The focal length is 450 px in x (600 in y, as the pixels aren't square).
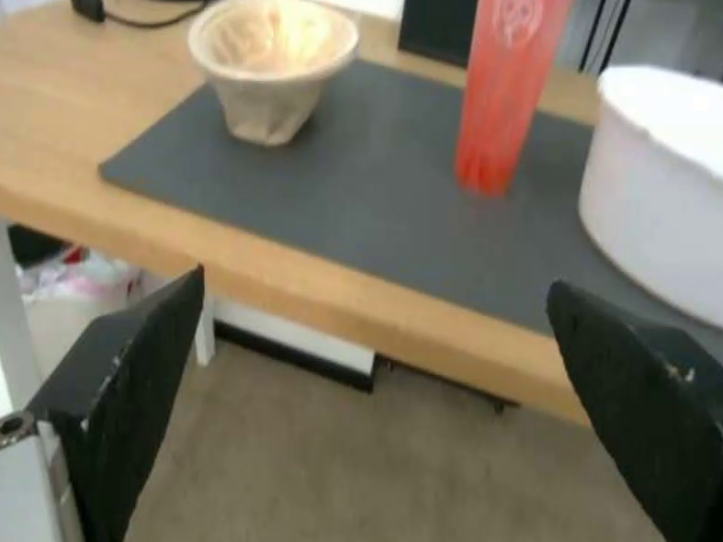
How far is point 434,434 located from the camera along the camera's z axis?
1295mm

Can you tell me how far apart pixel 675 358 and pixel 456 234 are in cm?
31.4

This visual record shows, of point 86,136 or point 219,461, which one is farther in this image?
point 219,461

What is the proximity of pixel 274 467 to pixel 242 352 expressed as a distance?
0.337m

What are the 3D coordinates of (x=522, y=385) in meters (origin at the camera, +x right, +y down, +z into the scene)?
(0.109, 0.059, 0.308)

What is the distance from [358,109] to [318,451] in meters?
0.836

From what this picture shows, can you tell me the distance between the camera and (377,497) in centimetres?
114.0

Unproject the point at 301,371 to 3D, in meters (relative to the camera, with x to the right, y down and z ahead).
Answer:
(-0.185, 0.233, 1.369)

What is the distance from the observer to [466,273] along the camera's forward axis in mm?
363

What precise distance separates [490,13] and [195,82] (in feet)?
1.067

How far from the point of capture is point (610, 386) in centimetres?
10.0

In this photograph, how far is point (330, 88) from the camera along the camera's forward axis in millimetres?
571

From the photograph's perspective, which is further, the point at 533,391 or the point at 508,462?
the point at 508,462

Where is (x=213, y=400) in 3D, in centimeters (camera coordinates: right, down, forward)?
(-42.1, 27.5, 124.4)

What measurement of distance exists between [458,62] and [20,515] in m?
0.733

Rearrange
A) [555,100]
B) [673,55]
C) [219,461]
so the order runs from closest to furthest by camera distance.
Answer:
[555,100], [219,461], [673,55]

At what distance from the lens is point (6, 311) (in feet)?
1.740

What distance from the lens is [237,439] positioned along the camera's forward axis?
1178mm

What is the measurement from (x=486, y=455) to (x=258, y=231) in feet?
3.626

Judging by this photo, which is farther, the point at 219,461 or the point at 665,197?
the point at 219,461

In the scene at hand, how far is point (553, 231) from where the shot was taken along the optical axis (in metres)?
0.430

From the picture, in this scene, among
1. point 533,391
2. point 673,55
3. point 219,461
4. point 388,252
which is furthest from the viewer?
point 673,55

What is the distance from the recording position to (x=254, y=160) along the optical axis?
0.423m
